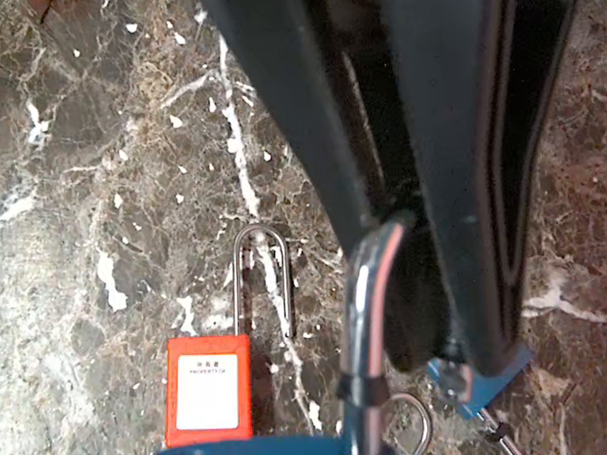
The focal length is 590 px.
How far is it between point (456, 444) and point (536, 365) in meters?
0.056

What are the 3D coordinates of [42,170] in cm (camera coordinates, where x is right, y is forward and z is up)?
(-14.7, 32.3, 3.0)

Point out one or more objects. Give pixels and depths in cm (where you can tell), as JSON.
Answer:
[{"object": "key", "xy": [448, 375]}, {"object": "shackle", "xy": [364, 331], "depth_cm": 8.9}]

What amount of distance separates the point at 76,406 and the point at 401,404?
157mm

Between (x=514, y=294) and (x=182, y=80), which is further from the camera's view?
(x=182, y=80)

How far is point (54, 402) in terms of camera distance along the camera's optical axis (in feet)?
0.932

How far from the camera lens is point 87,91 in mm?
340

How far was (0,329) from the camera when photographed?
293 millimetres

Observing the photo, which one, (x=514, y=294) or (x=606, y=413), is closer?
(x=514, y=294)

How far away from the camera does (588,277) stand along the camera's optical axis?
32.5 cm

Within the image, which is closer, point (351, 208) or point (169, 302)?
point (351, 208)

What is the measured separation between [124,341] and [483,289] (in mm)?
240

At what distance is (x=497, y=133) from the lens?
88 mm

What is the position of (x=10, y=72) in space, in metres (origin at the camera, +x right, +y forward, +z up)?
(-0.176, 0.342, 0.087)

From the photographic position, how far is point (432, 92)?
82mm

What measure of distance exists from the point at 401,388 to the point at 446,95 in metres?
0.236

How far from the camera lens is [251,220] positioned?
1.056ft

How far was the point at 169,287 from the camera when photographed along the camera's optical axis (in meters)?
0.307
